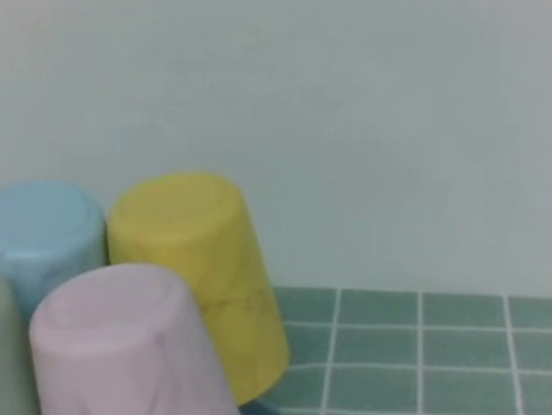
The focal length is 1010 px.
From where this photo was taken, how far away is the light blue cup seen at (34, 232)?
~384 mm

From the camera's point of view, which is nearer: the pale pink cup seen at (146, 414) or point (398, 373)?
The pale pink cup seen at (146, 414)

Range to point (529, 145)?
~536 mm

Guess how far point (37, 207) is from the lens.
~399 mm

